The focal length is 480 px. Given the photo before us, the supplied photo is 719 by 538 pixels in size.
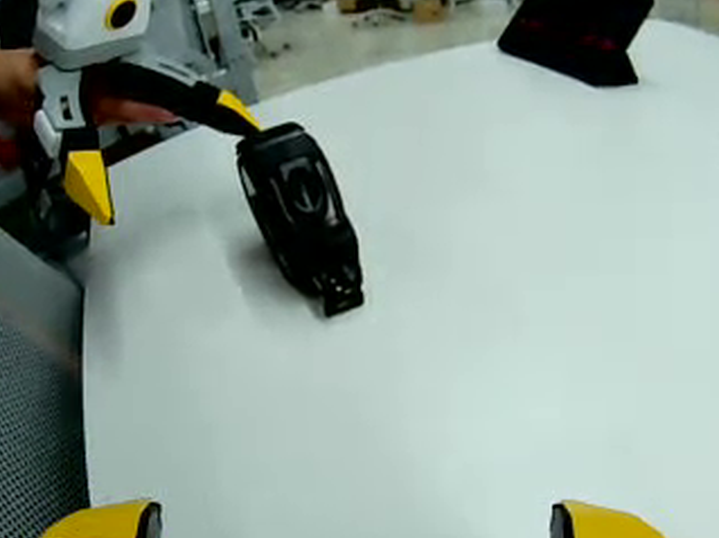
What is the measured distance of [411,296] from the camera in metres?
0.27

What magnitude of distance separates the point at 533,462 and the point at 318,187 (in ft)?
0.58

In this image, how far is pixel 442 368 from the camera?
0.22 meters

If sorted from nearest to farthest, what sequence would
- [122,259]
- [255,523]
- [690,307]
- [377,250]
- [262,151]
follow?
[255,523], [690,307], [262,151], [377,250], [122,259]

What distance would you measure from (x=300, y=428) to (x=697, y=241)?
0.26m

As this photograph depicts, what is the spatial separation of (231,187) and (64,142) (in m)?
0.19

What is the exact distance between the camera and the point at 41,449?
216 millimetres

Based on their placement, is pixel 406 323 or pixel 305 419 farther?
pixel 406 323

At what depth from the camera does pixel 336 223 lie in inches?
10.50

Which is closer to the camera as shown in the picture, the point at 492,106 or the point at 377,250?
the point at 377,250

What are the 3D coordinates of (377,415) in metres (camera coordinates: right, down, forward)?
(0.008, 0.065, 0.205)

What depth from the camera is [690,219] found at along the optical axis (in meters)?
0.27

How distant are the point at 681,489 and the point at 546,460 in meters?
0.06

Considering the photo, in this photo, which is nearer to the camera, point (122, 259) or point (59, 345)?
point (59, 345)

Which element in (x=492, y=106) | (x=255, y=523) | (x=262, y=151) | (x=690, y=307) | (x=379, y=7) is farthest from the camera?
(x=379, y=7)

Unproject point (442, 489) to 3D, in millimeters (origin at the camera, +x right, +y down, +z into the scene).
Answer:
(32, 85, 169)

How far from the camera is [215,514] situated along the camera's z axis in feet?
0.57

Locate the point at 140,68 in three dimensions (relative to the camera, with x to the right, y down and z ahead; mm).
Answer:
(-160, -147, 302)

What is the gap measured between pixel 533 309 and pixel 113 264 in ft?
1.05

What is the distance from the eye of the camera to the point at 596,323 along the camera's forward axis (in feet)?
0.72

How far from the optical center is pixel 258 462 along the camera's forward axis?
19.4cm

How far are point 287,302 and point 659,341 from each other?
207 millimetres

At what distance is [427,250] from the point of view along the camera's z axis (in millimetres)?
297
